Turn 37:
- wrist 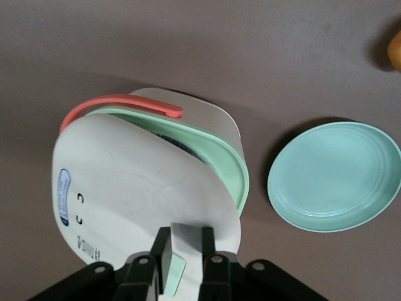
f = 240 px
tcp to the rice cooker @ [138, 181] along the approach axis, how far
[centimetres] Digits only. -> 1.9
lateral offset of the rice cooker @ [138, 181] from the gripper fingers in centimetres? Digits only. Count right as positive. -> -3.6
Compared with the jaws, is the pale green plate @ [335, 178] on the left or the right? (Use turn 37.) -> right
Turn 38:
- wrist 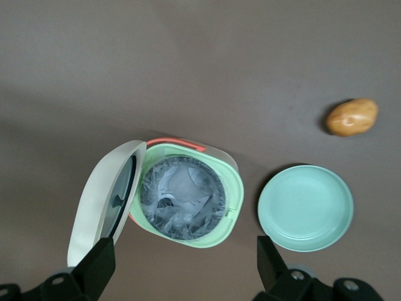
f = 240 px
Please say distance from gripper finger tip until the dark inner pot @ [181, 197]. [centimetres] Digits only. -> 22.9
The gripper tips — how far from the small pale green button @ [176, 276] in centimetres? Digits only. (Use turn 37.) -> 3.2
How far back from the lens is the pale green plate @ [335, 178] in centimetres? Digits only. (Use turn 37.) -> 39.0
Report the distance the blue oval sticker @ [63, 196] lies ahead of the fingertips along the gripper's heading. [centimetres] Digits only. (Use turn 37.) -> 5.5
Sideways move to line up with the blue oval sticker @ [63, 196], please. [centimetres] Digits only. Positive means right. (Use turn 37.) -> -11.2
